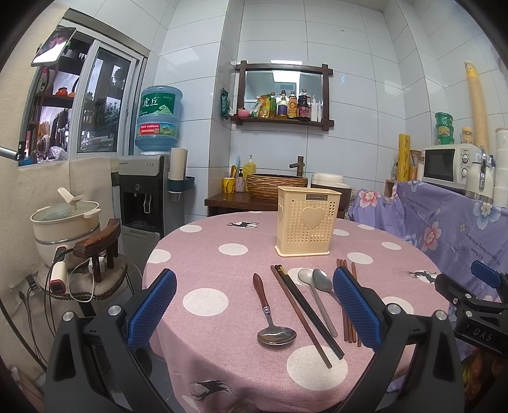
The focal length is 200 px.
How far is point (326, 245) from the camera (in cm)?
45.1
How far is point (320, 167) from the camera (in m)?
1.393
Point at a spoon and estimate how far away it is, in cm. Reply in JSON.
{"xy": [274, 334], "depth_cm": 19.5}
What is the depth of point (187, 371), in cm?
16.7
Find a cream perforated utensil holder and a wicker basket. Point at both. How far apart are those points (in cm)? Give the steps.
Cream perforated utensil holder: pixel (307, 211), depth ~ 41.7 cm
Wicker basket: pixel (263, 185), depth ~ 107.4 cm
Offset in the image plane ~ 16.3 cm
Depth offset = 107.4 - 41.7 = 65.7 cm
Total distance = sqrt(offset in the image plane**2 + depth offset**2) = sqrt(16.3**2 + 65.7**2) = 67.7 cm
